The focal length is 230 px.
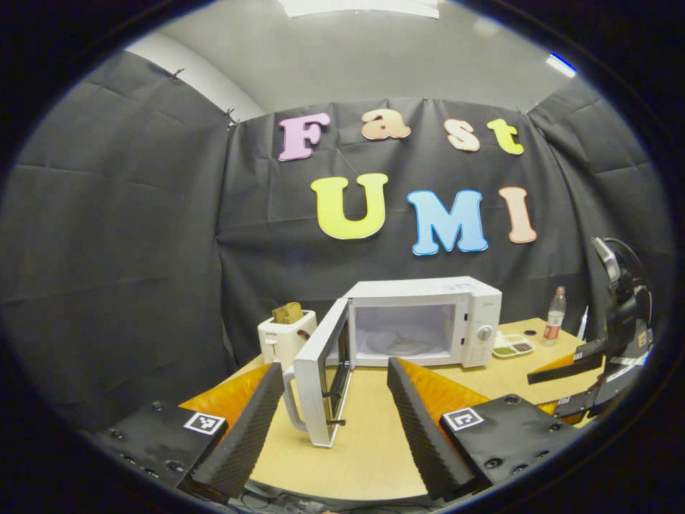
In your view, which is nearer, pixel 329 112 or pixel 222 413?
pixel 222 413

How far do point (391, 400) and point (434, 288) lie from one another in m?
0.378

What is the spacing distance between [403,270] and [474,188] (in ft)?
1.915

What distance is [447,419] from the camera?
0.061m

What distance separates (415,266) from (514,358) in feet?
1.985

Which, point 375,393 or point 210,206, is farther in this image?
point 210,206

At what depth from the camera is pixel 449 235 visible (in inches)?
36.69

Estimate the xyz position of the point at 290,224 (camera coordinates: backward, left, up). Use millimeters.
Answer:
(-1025, 238, 171)

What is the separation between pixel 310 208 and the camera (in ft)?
3.367

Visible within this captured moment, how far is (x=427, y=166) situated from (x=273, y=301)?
3.430ft

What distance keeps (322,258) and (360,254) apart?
0.172 meters

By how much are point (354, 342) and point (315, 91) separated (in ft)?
9.538

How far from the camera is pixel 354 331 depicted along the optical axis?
61.0cm

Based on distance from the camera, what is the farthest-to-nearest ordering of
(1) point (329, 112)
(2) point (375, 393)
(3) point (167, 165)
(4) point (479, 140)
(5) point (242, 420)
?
1. (1) point (329, 112)
2. (4) point (479, 140)
3. (3) point (167, 165)
4. (2) point (375, 393)
5. (5) point (242, 420)

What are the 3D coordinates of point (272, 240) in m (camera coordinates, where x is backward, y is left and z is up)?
(-1.027, 0.327, 0.086)

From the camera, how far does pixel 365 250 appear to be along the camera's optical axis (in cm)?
99.2

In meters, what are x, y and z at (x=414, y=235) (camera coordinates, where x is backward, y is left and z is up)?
(-0.963, -0.318, 0.106)

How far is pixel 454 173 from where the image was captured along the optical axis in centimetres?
95.0

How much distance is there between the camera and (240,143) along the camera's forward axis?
3.583ft

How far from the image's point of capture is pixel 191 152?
33.38 inches

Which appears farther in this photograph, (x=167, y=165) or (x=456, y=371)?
(x=167, y=165)

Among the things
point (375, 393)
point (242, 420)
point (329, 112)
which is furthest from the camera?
point (329, 112)

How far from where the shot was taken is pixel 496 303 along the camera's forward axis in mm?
486
